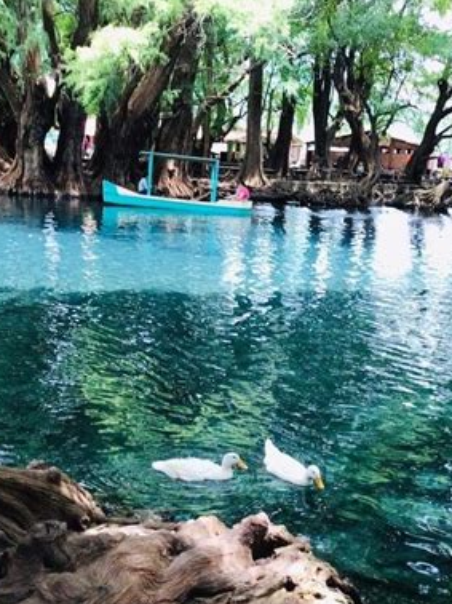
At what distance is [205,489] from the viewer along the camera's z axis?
756 centimetres

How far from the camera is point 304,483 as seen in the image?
773 cm

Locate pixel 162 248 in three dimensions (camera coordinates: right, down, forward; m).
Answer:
(-1.80, -1.50, 23.77)

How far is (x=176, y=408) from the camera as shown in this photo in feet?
32.7

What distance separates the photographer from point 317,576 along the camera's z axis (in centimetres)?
539

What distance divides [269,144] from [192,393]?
47.8 metres

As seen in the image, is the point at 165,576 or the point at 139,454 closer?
the point at 165,576

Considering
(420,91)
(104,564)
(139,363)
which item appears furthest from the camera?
(420,91)

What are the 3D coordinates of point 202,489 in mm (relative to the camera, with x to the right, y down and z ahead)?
(-220, 1720, 7552)

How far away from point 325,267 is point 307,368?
9781mm

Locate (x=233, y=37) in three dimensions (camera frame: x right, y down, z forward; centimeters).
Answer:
(28, -895, 2880)

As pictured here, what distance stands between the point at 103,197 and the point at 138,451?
2805 centimetres

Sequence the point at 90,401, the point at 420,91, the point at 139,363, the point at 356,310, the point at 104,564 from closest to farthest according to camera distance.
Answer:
the point at 104,564 < the point at 90,401 < the point at 139,363 < the point at 356,310 < the point at 420,91

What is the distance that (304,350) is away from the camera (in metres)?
12.9

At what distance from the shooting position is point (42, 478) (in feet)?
18.2

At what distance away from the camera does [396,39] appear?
4001 cm

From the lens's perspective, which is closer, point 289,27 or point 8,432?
point 8,432

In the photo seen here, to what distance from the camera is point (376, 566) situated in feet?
20.4

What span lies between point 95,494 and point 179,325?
7.15 metres

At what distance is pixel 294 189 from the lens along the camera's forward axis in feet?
145

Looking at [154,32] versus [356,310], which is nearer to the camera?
[356,310]

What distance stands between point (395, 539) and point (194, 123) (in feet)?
117

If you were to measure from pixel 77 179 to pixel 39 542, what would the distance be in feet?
112
